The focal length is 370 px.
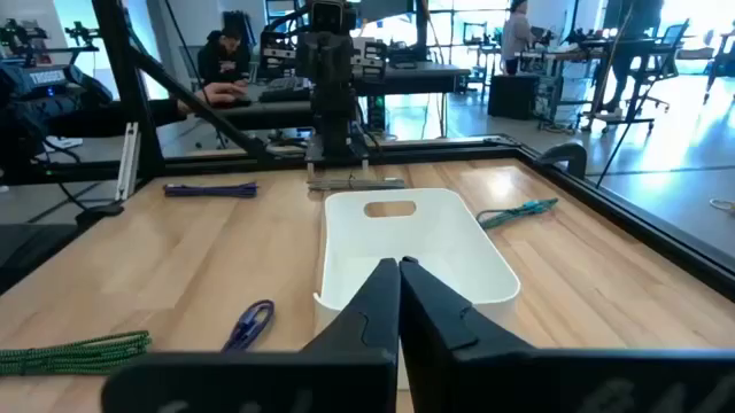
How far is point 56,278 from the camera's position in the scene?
0.41m

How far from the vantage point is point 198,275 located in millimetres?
408

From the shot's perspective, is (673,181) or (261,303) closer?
(261,303)

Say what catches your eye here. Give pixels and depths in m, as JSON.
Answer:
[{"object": "tray", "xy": [414, 248], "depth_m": 0.433}]

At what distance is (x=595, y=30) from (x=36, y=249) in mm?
4916

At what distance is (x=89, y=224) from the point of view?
21.18 inches

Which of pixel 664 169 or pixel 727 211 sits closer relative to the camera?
pixel 727 211

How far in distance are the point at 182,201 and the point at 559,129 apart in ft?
14.00

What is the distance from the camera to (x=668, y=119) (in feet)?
14.24

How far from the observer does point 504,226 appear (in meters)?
0.49

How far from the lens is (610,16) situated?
11.809 feet

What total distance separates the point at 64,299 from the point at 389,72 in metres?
0.92

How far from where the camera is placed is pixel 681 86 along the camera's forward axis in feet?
14.19

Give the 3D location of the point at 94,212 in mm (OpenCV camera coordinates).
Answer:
(-406, 6, 552)

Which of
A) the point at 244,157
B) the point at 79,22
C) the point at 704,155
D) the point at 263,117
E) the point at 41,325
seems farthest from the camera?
the point at 79,22

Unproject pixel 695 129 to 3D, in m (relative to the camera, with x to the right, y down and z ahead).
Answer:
(3.569, -0.866, 3.989)

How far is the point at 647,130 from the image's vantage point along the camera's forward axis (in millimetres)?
4007

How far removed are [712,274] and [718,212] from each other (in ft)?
8.56
